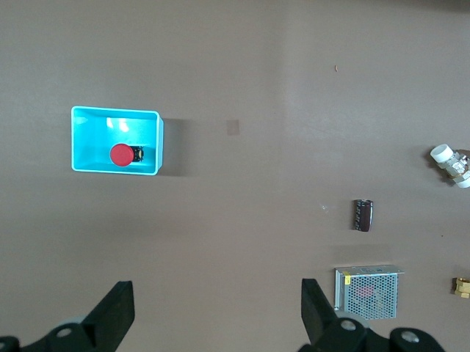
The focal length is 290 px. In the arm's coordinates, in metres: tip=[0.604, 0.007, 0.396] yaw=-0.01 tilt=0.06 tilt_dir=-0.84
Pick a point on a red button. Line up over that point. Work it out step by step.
Red button: at (121, 152)
Where the gripper would land: (224, 184)
Error right in the picture ≈ -0.169 m
Error up in the picture ≈ 0.070 m
Picture right, in the arm's axes = (cos(yaw), sin(yaw)) = (cos(-0.01), sin(-0.01)) = (1.000, -0.010)
Picture up, in the arm's axes = (-sin(yaw), cos(yaw)) = (0.010, 1.000)
Move = error right · picture right + error up · picture up = -0.169 · (1.000, -0.010) + 0.070 · (0.010, 1.000) = (-0.168, 0.072) m
Target = tip + move = (0.604, 0.007) + (-0.168, 0.072) = (0.436, 0.079) m
Distance to move = √((-0.168)² + 0.072²) = 0.183 m
Lined up already (within 0.02 m)? 0.183 ≥ 0.02, so no
